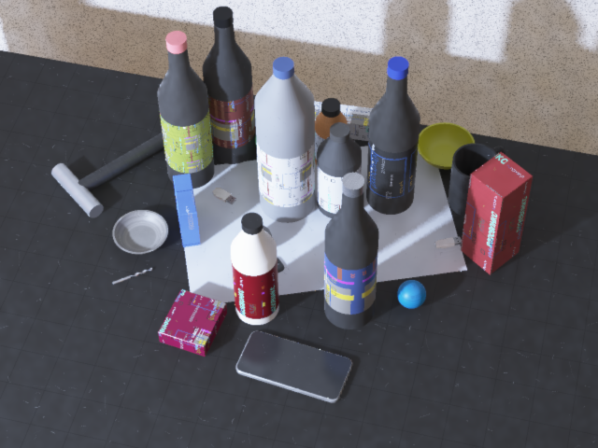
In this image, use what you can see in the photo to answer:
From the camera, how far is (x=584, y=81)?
2568 mm

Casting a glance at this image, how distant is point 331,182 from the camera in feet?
7.036

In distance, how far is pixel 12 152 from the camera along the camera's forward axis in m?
2.307

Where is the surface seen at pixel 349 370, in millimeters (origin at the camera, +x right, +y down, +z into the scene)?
(74, 212, 2035)

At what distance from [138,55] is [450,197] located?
87.4 centimetres

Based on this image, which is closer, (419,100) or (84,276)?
(84,276)

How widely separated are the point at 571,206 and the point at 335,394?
0.513 metres

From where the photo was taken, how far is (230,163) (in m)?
2.285

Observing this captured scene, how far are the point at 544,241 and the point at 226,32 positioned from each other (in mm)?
588

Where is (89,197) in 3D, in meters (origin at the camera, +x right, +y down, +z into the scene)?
(-0.331, -0.042, 2.213)

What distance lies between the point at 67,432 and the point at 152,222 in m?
0.382

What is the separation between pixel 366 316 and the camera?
81.73 inches

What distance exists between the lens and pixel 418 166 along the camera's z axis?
7.474 feet

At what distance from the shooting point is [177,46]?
6.669 ft

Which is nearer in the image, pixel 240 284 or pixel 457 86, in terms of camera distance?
pixel 240 284

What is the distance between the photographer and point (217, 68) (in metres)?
2.128

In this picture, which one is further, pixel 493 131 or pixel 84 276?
pixel 493 131
